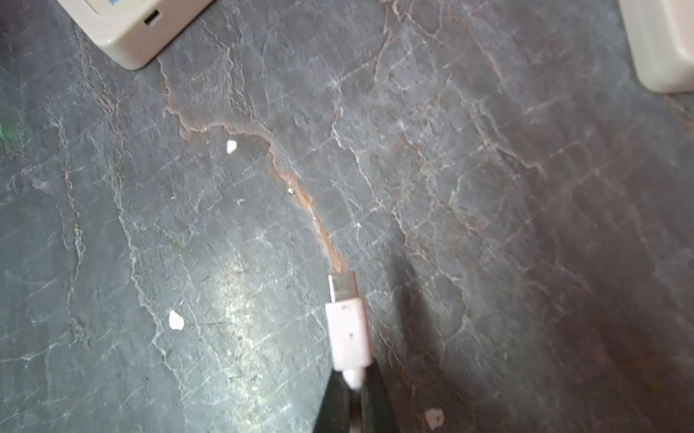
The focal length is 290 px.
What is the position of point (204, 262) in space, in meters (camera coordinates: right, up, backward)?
(-0.066, -0.020, -0.135)

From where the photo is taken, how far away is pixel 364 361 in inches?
3.32

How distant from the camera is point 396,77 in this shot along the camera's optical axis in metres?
0.143

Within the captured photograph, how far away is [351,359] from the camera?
0.084 metres

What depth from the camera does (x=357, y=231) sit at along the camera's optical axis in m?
0.131

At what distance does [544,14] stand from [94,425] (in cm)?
27.1

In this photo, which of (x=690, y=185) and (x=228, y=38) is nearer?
(x=690, y=185)

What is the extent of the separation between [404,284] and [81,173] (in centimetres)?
17.0

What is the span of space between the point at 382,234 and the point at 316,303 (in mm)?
40

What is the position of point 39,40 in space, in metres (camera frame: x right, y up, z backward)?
(-0.180, 0.096, -0.168)

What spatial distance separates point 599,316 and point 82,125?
25.8cm

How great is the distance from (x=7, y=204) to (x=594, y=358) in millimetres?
280

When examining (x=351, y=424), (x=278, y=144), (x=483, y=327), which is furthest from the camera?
(x=278, y=144)

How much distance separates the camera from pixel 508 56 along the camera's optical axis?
0.458 ft

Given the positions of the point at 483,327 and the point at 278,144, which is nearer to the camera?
the point at 483,327

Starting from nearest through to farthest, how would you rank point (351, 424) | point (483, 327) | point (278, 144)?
point (351, 424) → point (483, 327) → point (278, 144)

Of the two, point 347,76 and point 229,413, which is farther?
point 347,76

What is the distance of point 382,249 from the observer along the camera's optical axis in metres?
0.128

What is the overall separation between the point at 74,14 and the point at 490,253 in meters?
0.227

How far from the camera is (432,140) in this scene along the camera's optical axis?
0.135 m

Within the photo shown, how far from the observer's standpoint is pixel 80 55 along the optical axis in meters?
0.163

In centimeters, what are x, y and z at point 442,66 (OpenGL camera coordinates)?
(4.6, 6.8, -14.2)

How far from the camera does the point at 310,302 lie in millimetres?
127
